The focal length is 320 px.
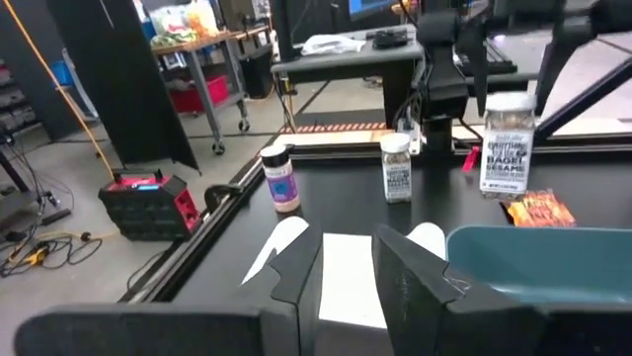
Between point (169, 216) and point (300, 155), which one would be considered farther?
point (169, 216)

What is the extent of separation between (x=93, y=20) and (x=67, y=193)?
153.6 cm

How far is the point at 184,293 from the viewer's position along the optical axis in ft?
1.456

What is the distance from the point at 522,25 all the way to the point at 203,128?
12.465 feet

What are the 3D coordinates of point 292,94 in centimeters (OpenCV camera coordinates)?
(-9.3, -30.8, 114.2)

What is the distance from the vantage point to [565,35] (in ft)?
0.882

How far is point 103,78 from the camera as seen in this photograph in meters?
2.767

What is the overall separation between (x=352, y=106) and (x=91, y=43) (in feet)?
8.000

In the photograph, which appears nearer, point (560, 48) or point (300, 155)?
point (560, 48)

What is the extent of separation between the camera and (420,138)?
2.129 ft

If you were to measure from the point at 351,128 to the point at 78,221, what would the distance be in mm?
2368

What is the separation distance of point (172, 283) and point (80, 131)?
4.905m

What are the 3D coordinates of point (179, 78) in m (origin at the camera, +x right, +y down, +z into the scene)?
(-1.366, -0.999, 3.112)

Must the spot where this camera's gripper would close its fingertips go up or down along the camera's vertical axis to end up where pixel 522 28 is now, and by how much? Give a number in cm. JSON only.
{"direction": "up", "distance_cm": 16.3}

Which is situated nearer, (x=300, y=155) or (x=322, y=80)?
(x=300, y=155)

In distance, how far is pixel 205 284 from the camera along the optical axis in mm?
451

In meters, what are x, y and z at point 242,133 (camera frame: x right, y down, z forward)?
(-0.826, -0.516, 3.459)

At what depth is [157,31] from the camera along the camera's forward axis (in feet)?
8.999

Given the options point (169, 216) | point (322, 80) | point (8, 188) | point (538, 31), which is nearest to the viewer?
point (538, 31)

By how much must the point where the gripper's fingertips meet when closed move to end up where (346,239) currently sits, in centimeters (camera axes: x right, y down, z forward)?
(2.3, 5.3, 28.3)

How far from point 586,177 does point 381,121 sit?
2572 mm

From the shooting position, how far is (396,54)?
880 mm

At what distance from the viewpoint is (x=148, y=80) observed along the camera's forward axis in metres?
2.520

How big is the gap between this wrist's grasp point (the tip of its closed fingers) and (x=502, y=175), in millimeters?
268

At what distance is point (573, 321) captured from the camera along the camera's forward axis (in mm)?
35

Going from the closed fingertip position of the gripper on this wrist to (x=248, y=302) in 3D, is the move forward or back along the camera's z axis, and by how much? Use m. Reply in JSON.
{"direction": "back", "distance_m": 0.051}

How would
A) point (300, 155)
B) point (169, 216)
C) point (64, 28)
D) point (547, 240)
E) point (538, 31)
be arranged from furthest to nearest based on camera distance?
point (64, 28) > point (169, 216) > point (300, 155) > point (547, 240) > point (538, 31)
